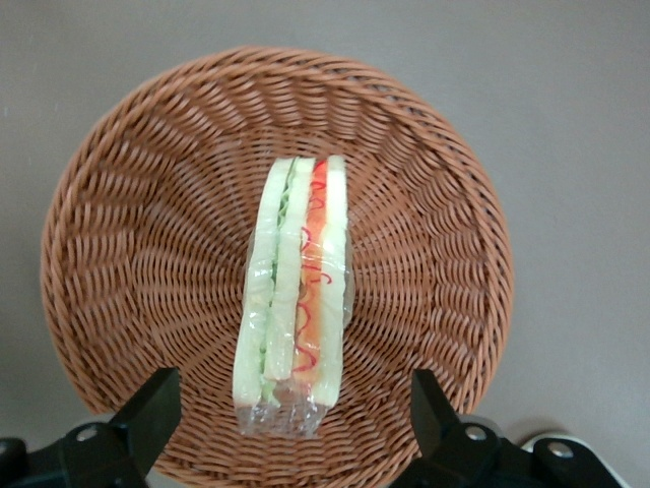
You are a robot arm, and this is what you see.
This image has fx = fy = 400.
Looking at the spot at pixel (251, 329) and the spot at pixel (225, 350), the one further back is the spot at pixel (225, 350).
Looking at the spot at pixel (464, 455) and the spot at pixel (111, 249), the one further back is the spot at pixel (111, 249).
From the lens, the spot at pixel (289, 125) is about 27 cm away.
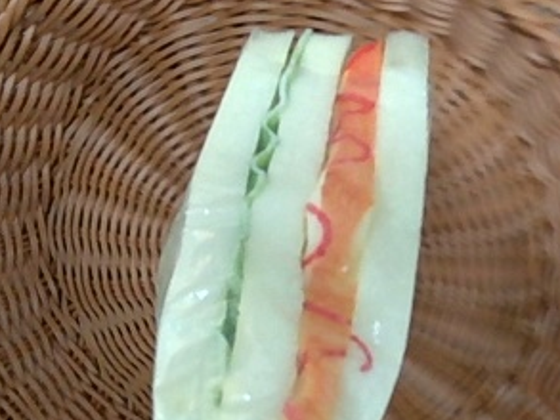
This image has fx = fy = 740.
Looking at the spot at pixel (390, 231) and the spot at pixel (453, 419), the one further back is the spot at pixel (453, 419).
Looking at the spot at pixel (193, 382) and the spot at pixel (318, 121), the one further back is the spot at pixel (318, 121).
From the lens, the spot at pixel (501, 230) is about 30 cm away.
